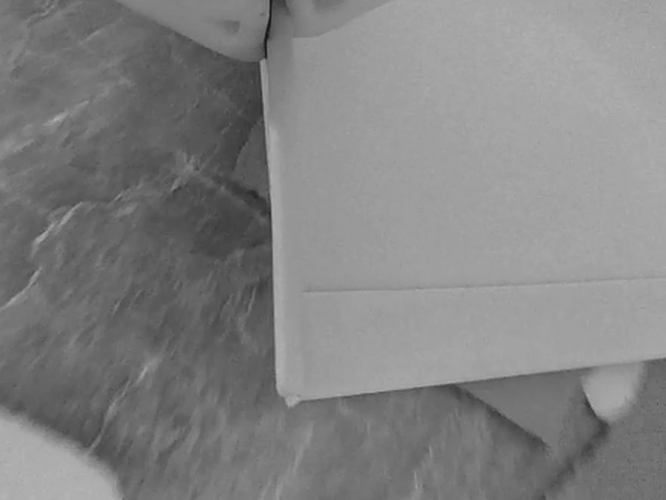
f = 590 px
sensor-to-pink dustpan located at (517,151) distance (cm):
12.8
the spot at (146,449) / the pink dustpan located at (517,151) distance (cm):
9.4
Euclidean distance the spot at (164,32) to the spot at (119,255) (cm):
5.0
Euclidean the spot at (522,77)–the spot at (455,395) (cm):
7.2
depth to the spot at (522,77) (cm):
13.5
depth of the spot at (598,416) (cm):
12.5
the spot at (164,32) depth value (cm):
12.2
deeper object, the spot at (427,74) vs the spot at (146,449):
spot at (427,74)
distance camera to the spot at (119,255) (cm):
10.7
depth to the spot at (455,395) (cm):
11.8
